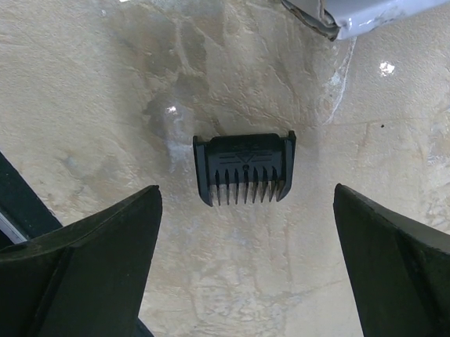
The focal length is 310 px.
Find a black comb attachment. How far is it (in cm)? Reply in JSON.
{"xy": [246, 168], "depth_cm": 15.5}
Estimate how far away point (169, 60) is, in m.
0.130
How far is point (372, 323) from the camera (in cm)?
10.1
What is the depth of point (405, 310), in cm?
8.0
